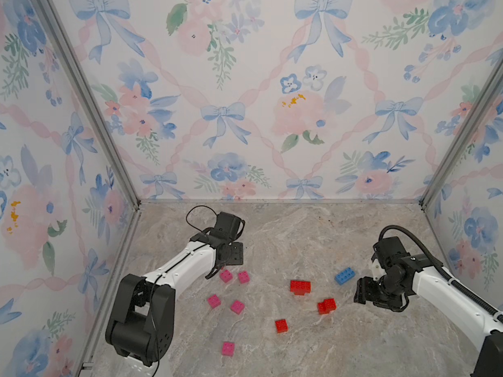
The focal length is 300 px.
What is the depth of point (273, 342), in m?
0.882
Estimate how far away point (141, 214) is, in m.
1.215
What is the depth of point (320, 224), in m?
1.165
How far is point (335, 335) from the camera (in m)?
0.894
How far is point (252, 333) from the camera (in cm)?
89.6
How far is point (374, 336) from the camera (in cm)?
89.2
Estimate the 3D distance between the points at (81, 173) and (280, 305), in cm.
72.7
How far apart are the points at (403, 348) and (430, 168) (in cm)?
67.7
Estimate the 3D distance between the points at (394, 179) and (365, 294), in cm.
60.5
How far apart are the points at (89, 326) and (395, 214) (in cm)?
115.4
